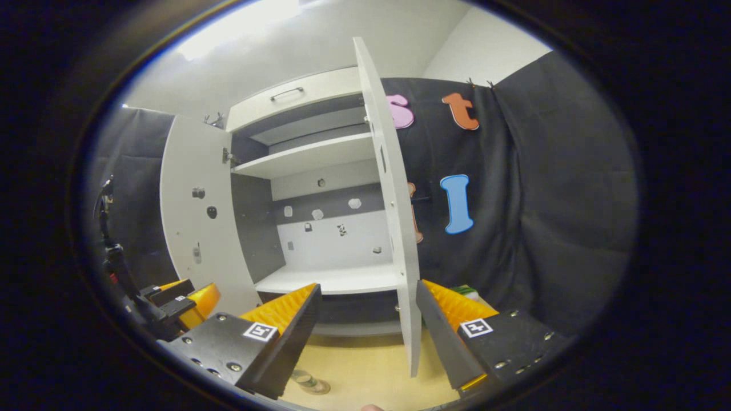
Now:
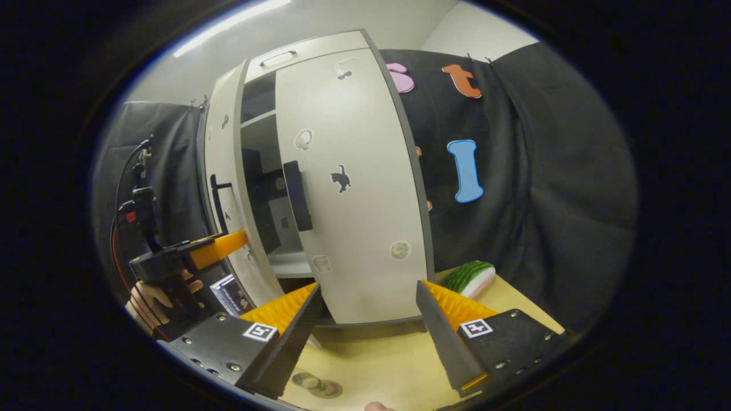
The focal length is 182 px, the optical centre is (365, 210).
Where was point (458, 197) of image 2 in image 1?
[448, 229]
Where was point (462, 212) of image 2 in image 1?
[451, 242]
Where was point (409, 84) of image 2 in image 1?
[408, 118]
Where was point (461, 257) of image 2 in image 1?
[449, 282]
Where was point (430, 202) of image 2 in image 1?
[421, 234]
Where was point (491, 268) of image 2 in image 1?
[477, 293]
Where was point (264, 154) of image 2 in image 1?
[275, 183]
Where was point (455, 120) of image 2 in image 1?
[450, 154]
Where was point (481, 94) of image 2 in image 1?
[479, 125]
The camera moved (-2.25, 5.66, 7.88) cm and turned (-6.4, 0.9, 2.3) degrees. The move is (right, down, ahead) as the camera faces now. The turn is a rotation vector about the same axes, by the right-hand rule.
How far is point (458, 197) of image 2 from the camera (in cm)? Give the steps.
Match in image 1: (448, 229)
Lens distortion: too large to triangulate
Depth ~ 68.5 cm
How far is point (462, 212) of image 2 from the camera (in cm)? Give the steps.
Match in image 1: (451, 242)
Lens distortion: too large to triangulate
Depth ~ 69.4 cm
